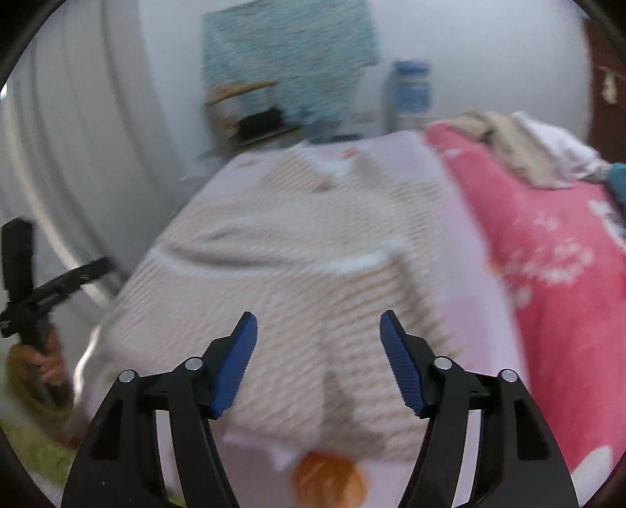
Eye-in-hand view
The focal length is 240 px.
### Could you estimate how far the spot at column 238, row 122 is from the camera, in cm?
115.4 centimetres

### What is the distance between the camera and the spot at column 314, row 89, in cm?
147.3 centimetres

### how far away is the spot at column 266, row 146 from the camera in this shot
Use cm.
116.5 centimetres

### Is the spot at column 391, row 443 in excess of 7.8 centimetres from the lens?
yes

